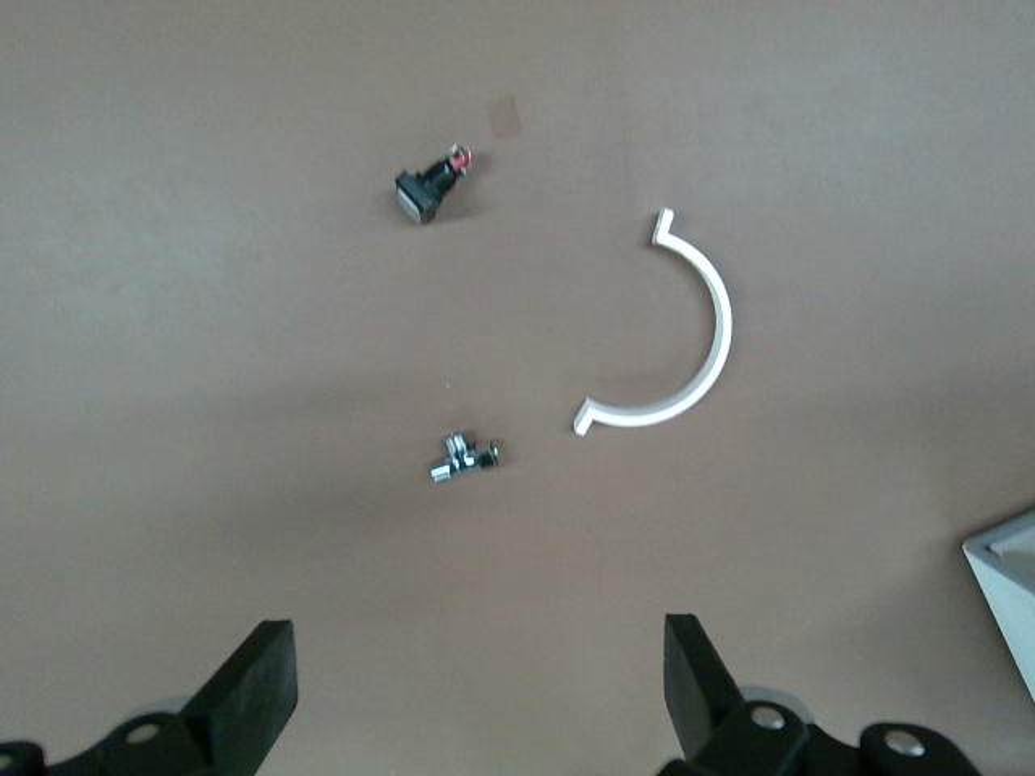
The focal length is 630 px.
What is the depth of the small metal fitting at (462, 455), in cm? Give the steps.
Real size ≈ 3.6 cm
Edge pixels: (456, 432), (467, 473)
Apparent size = √((467 - 456)² + (473 - 432)²) = 42 px
Distance = focal length · real size / apparent size = 630 · 3.6 / 42 = 54.0 cm
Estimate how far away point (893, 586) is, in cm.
56.8
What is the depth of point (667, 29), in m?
0.477
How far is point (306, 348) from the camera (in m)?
0.538
